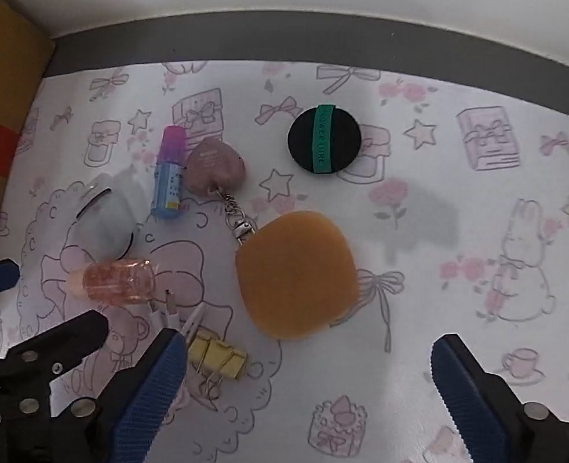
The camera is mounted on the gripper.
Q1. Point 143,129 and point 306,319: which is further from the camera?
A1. point 143,129

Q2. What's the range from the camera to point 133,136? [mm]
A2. approx. 229 mm

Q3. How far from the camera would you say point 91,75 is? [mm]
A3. approx. 250 mm

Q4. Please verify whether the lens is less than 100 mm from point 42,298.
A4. no

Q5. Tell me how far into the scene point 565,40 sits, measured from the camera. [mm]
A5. approx. 151 mm

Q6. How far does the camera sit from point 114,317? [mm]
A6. approx. 215 mm

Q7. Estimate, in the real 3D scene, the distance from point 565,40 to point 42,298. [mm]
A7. approx. 417 mm

